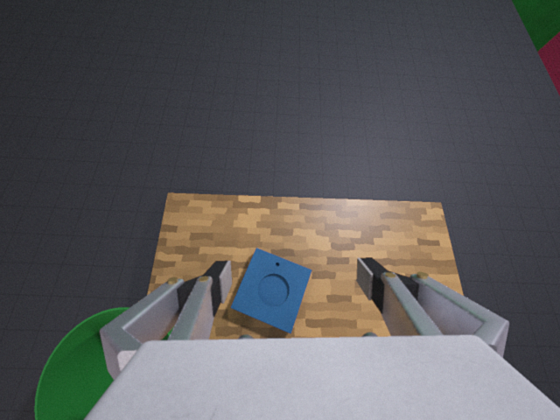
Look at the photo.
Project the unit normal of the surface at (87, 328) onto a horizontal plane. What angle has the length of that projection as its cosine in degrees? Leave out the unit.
5

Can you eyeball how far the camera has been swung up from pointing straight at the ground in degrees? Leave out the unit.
20

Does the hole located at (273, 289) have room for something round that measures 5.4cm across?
No.

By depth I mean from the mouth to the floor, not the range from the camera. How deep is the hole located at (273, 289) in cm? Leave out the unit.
0.4

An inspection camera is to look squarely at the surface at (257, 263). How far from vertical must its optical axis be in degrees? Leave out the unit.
0

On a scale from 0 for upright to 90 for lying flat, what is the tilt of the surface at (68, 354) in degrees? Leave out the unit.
6

